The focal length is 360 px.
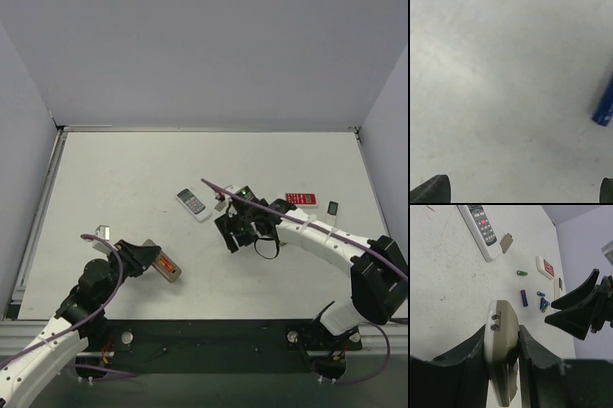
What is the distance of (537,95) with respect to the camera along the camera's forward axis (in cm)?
20.8

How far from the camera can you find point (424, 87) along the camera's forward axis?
8.41 inches

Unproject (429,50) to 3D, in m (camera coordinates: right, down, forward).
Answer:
(-0.046, -0.028, 0.207)

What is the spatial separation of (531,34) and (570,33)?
0.022 m

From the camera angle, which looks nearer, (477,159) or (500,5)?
(500,5)

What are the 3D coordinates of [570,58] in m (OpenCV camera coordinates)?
(0.033, -0.024, 0.201)

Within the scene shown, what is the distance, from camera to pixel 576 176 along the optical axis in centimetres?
22.0

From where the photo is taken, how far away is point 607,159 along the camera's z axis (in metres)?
0.215

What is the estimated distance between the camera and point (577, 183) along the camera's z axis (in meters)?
0.221

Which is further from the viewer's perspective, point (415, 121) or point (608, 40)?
point (415, 121)

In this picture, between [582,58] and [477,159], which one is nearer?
[582,58]

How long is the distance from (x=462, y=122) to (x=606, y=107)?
8.5 centimetres

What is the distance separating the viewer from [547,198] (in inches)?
8.90

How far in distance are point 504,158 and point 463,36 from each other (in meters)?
0.076

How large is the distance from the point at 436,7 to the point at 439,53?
2.4 cm

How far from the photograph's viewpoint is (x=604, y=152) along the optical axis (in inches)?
8.41

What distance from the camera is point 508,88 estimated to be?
209mm

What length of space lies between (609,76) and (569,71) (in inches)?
0.91

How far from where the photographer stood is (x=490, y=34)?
7.94 inches

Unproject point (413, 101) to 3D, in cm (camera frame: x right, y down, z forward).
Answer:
(-5.8, 0.1, 21.7)
